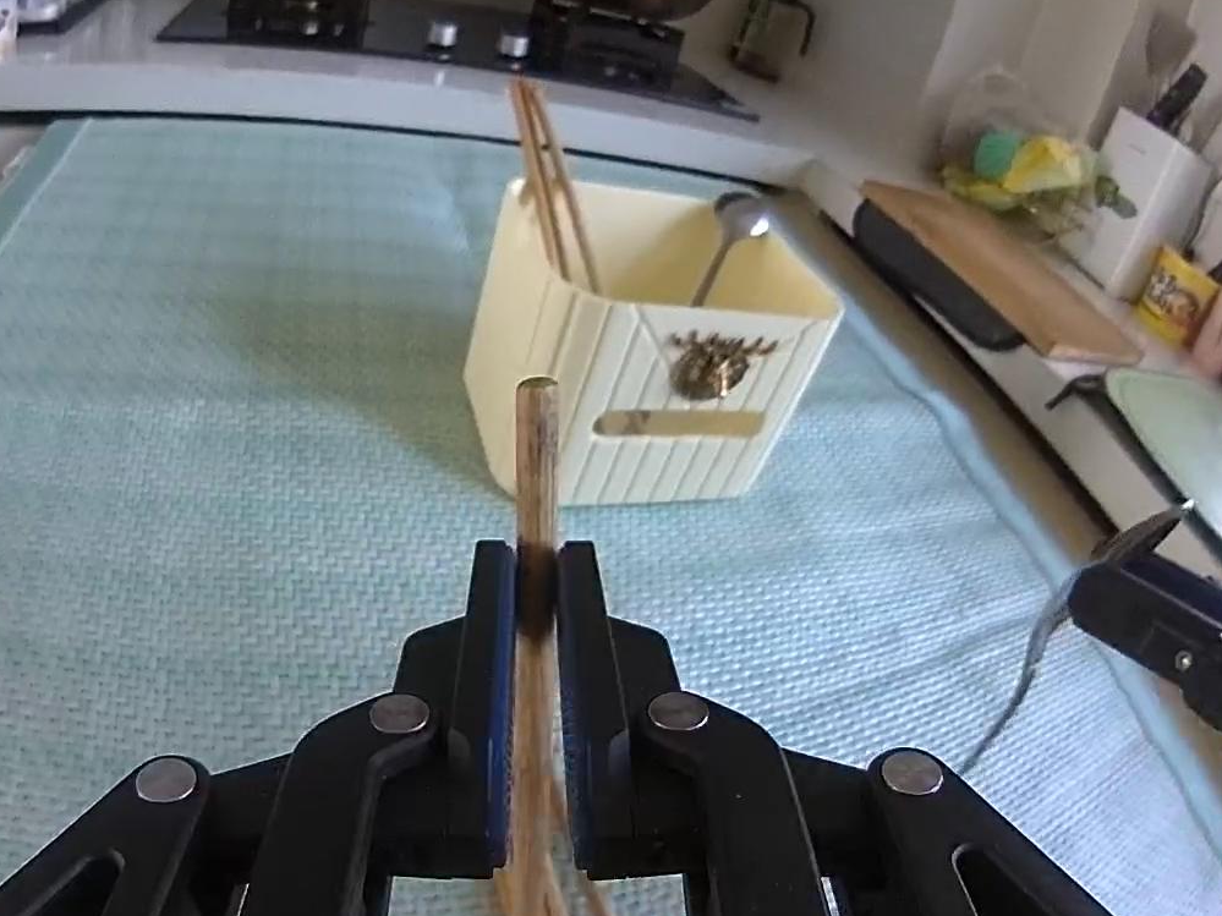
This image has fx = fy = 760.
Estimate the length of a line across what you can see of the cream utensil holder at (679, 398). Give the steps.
Physical size ≈ 17.4 cm
Edges: (476, 318), (804, 387)
Size in pixels = √((804 − 476)² + (387 − 318)²) = 335 px
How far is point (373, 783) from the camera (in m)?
0.063
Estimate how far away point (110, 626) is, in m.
0.263
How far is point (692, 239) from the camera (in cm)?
43.8
